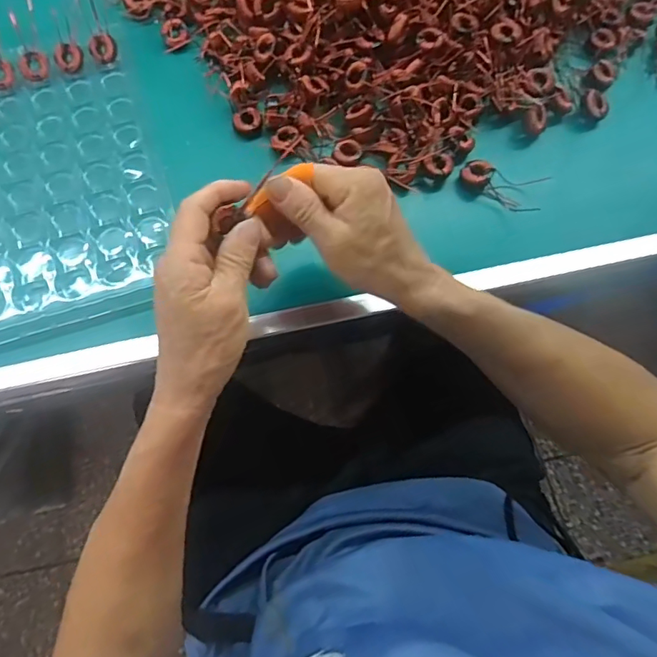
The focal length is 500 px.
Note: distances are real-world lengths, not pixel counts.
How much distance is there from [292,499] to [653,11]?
24.15 inches

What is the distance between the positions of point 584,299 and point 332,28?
1062 millimetres

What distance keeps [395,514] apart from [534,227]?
322 mm

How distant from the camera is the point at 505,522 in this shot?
47.6 centimetres

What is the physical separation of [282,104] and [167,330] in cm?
25.6

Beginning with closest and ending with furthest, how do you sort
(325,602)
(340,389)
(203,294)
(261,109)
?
(203,294)
(325,602)
(261,109)
(340,389)

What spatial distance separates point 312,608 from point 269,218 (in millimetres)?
280

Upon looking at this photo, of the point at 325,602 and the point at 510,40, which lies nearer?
the point at 325,602

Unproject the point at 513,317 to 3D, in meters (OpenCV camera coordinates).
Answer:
(0.119, -0.010, 0.353)

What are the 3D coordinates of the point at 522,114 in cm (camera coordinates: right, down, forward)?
(17.1, -19.7, 46.3)

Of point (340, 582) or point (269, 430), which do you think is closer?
point (340, 582)

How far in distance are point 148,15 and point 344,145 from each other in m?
0.251

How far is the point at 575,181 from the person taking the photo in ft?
1.740

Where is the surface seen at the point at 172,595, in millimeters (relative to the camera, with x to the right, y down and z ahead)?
(-107, 175, 333)

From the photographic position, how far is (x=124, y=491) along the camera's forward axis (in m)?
0.298

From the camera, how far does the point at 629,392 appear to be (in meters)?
0.376

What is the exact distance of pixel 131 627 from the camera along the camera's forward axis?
0.302 metres

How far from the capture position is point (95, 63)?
436 mm

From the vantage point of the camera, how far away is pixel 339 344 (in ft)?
3.391

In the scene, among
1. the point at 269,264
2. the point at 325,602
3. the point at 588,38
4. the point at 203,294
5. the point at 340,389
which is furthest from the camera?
the point at 340,389

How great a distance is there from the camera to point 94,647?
0.955 feet

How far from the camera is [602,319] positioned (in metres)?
1.293

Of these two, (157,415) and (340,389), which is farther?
(340,389)
